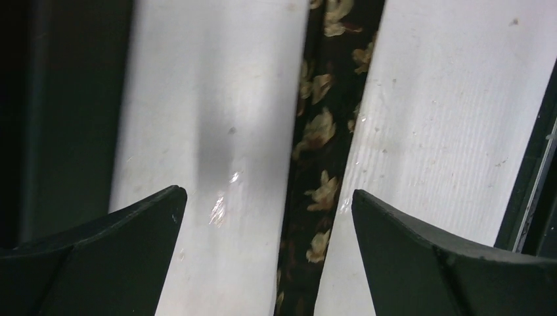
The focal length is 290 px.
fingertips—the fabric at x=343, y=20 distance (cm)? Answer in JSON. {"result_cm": 12.9}
